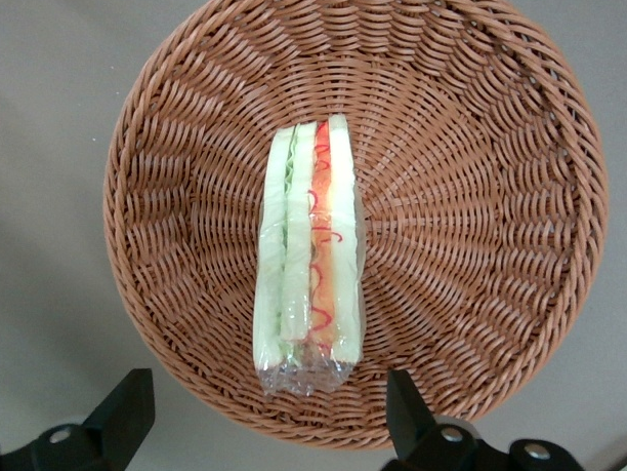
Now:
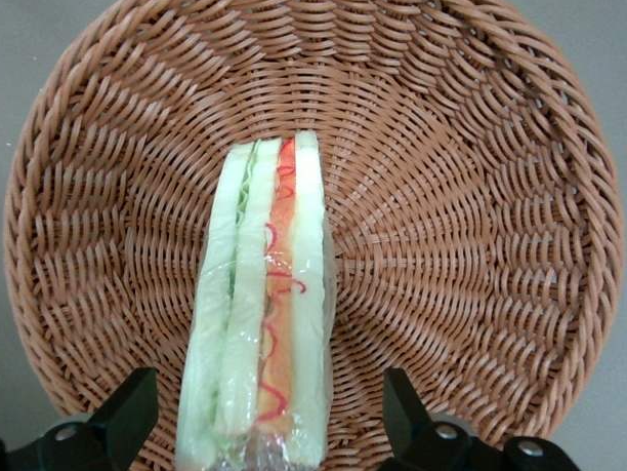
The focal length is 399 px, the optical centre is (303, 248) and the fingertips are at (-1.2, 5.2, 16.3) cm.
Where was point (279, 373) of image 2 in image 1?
[325, 298]
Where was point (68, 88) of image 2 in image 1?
[149, 92]
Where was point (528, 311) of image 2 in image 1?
[530, 258]
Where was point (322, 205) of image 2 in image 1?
[352, 174]
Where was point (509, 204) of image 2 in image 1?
[513, 168]
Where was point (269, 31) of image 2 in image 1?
[304, 33]
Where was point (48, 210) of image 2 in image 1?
[135, 190]
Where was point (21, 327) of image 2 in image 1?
[118, 282]
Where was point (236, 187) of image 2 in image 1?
[282, 163]
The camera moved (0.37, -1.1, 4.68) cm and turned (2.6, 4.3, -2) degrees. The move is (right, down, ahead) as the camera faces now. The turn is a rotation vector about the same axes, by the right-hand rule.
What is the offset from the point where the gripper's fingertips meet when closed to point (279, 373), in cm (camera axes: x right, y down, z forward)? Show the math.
Same point in image 1: (325, 298)
Lens distortion: small
With the camera's turn undone = (325, 298) rotated by (-2.6, -4.3, 2) degrees = (293, 317)
Parallax in y = 317 − 373 = -56 px
Pixels from centre = 317 − 248 = 69 px
Depth = (focal length × move down − pixels from centre × move ahead) ÷ parallax = (399 × (-1.1) − 69 × 4.68) ÷ (-56) = (-438.9 − 322.92) ÷ (-56) = -761.82 ÷ (-56) = 13.6 cm
Right of the camera = (x − centre x) × depth ÷ focal length = (279 − 303) × 13.6 ÷ 399 = -0.8 cm
Down from the camera = (y − centre y) × depth ÷ focal length = (373 − 248) × 13.6 ÷ 399 = 4.3 cm
From the fingertips = (right, down, depth) − fingertips = (-0.8, 4.3, 13.6) − (-1.2, 5.2, 16.3) = (0.4, -0.9, -2.7) cm
Between the fingers? maybe
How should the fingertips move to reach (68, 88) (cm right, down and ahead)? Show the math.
Same point in image 1: (149, 92)
Lens distortion: small
With the camera's turn undone = (149, 92) rotated by (-2.6, -4.3, 2) degrees = (122, 102)
Parallax in x = 122 − 68 = 54 px
Pixels from centre = 122 − 303 = -181 px
Depth = (focal length × move right − pixels from centre × move ahead) ÷ parallax = (399 × 0.37 − (-181) × 4.68) ÷ 54 = (147.63 − (-847.08)) ÷ 54 = 994.71 ÷ 54 = 18.4 cm
Right of the camera ≈ -11.0 cm
Down from the camera ≈ -7.4 cm
From the fingertips = (right, down, depth) − fingertips = (-11.0, -7.4, 18.4) − (-1.2, 5.2, 16.3) = (-9.8, -12.6, 2.1) cm
Between the fingers? no
